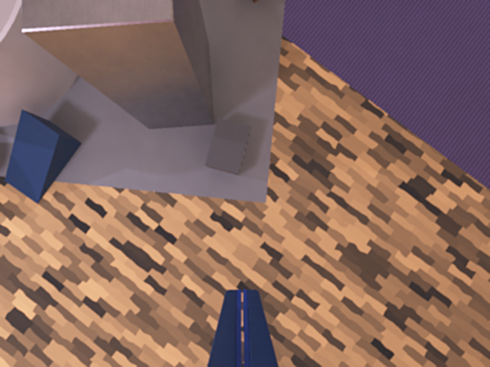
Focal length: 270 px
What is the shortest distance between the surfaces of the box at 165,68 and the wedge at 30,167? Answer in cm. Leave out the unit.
8.1
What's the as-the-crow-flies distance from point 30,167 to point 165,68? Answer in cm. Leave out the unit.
22.6
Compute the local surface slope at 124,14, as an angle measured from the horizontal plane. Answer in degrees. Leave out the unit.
0
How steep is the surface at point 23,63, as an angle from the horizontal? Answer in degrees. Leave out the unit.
87
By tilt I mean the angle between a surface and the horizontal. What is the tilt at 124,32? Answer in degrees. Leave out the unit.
90
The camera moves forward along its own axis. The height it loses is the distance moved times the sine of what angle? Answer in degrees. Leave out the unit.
86
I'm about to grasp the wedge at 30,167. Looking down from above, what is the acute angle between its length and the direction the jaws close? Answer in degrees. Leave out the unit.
55
